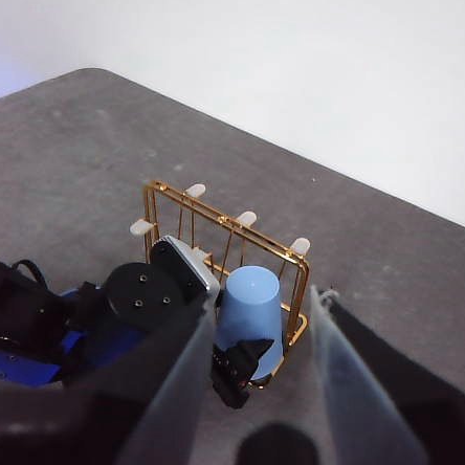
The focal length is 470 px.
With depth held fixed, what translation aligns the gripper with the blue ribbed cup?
Left by 1.6 cm / down by 13.4 cm.
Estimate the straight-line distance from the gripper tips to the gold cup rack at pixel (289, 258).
About 37.6 cm.
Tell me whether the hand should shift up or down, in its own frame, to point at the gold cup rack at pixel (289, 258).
Down.
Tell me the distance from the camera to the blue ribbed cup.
About 36.7 cm.
